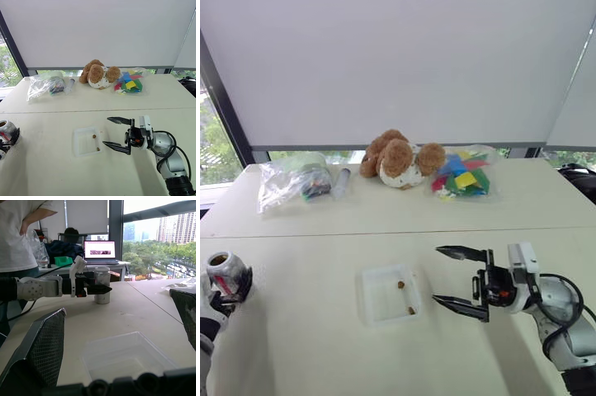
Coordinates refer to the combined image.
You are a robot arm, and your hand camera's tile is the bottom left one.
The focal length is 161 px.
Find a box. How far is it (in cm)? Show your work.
Pixel: (127, 357)
Endpoints: (83, 361), (161, 351)
Span in pixels = √((161 − 83)² + (361 − 351)²) = 79 px
Physical span ≈ 13.6 cm
Distance from the camera = focal length × physical span ÷ span in pixels = 161 × 13.6 ÷ 79 = 27.7 cm
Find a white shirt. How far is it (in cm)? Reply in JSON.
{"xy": [7, 232], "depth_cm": 100.8}
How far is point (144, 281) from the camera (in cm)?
77.0
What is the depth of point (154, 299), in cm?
55.7
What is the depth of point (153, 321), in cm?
40.9
